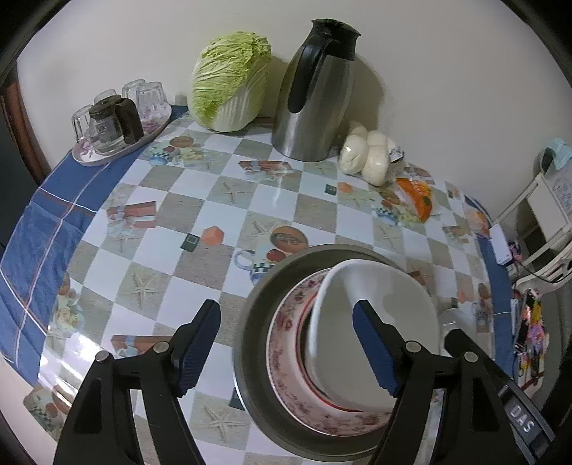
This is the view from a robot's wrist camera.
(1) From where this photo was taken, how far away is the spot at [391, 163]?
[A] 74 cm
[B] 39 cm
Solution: [B] 39 cm
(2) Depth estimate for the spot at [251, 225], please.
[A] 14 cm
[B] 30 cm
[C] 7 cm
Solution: [B] 30 cm
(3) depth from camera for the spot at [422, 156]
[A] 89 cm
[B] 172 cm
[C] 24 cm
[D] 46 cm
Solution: [D] 46 cm
